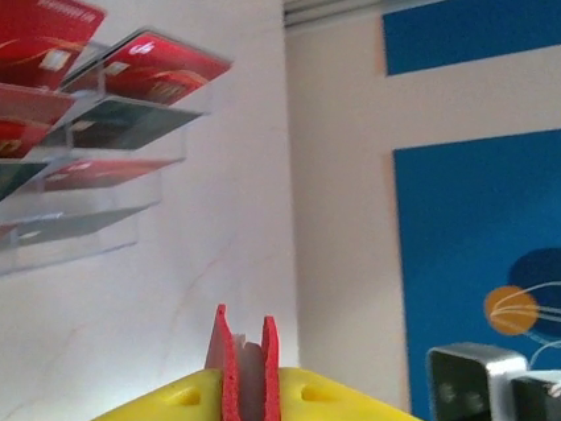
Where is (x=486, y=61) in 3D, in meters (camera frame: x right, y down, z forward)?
(0.282, -0.205, 0.730)

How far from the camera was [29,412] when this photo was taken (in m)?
0.279

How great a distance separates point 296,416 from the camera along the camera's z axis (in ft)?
0.242

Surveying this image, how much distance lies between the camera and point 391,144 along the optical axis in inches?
29.96

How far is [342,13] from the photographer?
797mm

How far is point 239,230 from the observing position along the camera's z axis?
55.1 cm

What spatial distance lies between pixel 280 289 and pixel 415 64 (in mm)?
384

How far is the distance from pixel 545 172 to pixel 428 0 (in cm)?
29.4

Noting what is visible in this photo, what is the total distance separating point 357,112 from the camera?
783 millimetres

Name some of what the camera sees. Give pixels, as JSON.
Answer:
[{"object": "clear stepped rack", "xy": [19, 239]}]

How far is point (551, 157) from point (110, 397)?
610 millimetres

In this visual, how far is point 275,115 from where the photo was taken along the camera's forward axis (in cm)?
68.0

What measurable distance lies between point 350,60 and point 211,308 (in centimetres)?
47.9

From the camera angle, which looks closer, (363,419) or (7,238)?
(363,419)

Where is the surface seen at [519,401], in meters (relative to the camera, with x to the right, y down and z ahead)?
(0.102, 0.082, 0.228)

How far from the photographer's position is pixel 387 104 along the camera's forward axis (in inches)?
30.28

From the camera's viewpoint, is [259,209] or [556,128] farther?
[556,128]

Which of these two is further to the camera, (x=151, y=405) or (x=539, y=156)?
(x=539, y=156)
